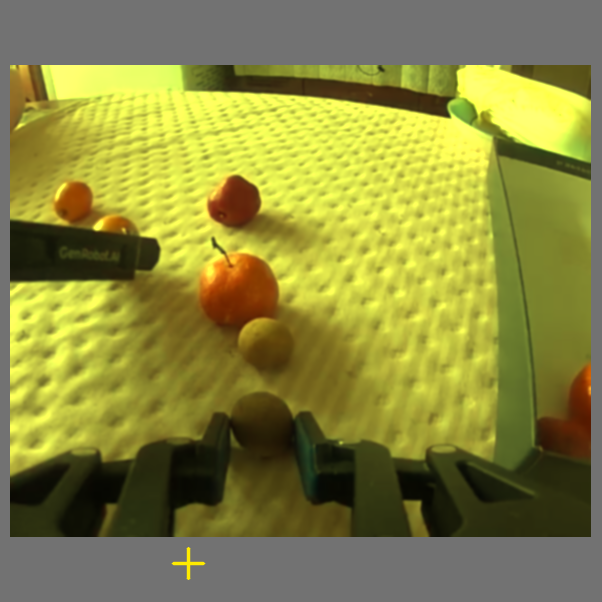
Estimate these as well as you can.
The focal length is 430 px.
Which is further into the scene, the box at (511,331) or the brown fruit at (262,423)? the box
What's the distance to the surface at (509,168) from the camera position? around 334 millimeters
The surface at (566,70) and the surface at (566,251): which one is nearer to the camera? the surface at (566,251)
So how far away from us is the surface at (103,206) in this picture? around 320 millimeters
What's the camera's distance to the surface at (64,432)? around 168 millimeters
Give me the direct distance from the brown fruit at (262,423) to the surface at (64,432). around 101 millimeters
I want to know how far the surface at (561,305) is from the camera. around 229 millimeters
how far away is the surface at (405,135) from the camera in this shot around 432 millimeters
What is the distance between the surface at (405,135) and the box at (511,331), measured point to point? around 310 millimeters
